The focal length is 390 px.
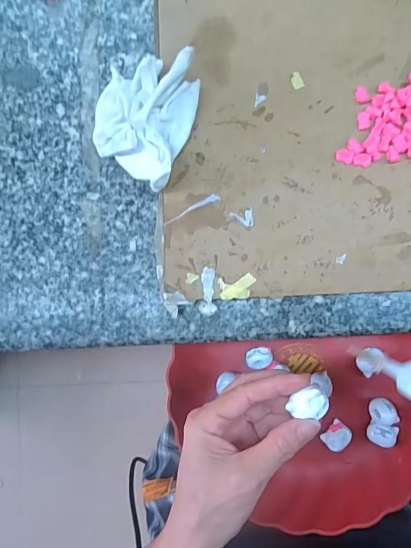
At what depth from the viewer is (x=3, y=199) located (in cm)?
33.8

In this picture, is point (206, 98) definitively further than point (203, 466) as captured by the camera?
Yes

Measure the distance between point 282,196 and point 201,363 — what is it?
19.0 centimetres

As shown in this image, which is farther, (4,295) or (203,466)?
(4,295)

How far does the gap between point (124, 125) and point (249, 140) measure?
0.089 metres

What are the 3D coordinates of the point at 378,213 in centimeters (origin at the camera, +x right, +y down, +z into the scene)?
(12.2, -4.2, 26.6)

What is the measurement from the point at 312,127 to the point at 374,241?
0.311ft

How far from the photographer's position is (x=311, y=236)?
274mm

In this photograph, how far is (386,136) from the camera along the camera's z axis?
264 millimetres

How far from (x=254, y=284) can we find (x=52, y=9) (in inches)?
11.46

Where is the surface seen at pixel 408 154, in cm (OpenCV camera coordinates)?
(14.1, -8.3, 26.2)

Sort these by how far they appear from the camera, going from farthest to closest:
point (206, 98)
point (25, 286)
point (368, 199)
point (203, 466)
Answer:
point (25, 286), point (206, 98), point (368, 199), point (203, 466)

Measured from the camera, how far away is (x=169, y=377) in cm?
36.4

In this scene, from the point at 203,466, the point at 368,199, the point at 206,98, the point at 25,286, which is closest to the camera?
the point at 203,466

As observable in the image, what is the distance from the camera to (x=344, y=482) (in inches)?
13.89

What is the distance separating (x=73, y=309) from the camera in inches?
12.48

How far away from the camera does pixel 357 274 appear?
0.265 m

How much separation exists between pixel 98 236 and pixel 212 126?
12.3 centimetres

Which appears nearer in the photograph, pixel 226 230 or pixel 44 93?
pixel 226 230

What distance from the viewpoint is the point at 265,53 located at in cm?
29.1

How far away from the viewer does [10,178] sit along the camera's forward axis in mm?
339

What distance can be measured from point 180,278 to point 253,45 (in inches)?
7.20

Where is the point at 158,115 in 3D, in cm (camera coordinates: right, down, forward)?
(-3.3, -11.2, 28.1)
